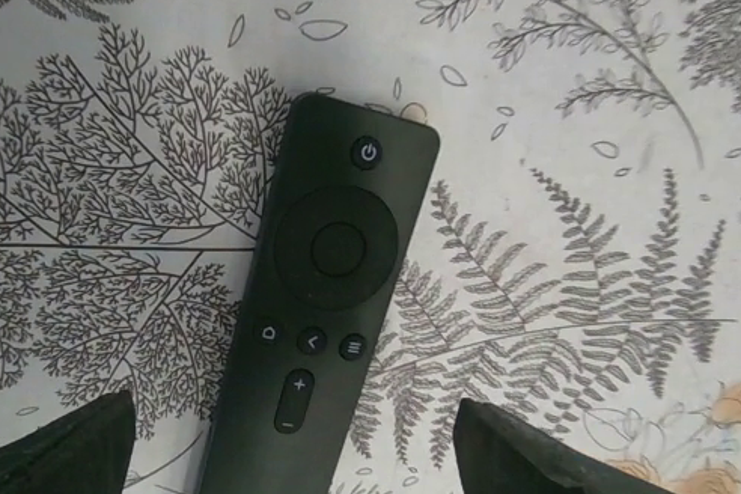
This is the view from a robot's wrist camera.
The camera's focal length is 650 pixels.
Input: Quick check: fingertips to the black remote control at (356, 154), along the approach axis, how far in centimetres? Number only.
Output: 5.1
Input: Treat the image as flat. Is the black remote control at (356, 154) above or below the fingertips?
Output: above
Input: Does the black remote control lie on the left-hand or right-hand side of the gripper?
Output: right
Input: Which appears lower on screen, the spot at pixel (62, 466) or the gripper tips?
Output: the spot at pixel (62, 466)
